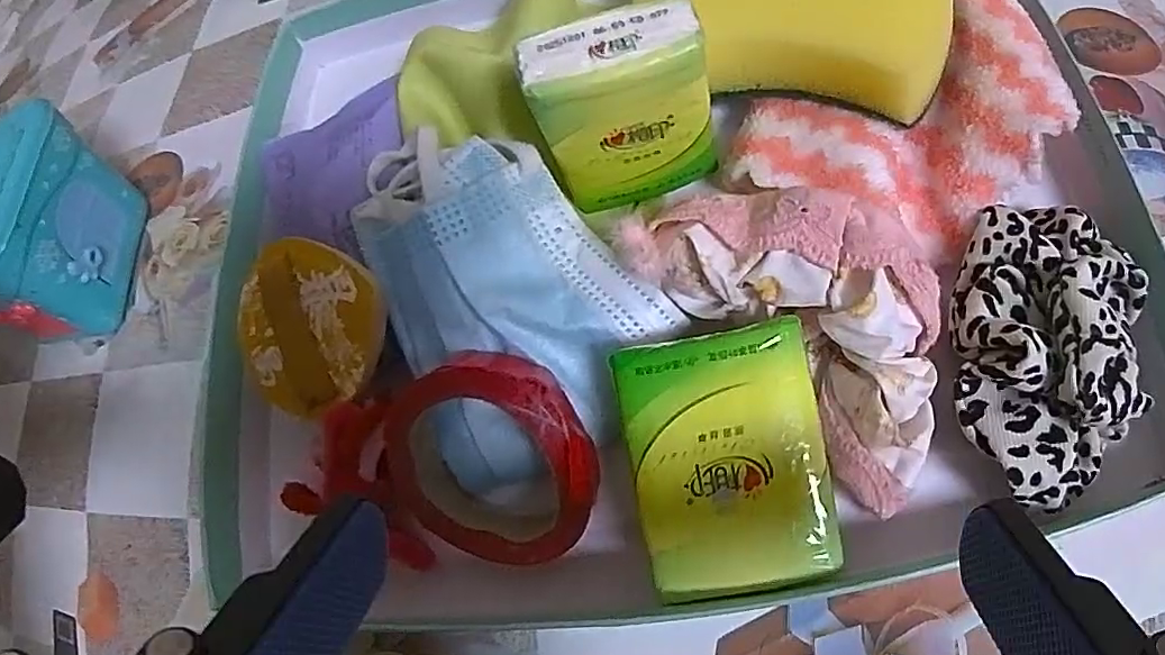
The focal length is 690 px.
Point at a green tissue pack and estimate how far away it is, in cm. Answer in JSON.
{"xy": [720, 416], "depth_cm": 15.8}
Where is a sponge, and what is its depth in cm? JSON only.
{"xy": [838, 0], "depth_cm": 18.2}
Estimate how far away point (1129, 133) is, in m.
0.219
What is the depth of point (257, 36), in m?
0.292
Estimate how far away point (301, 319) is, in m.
0.175
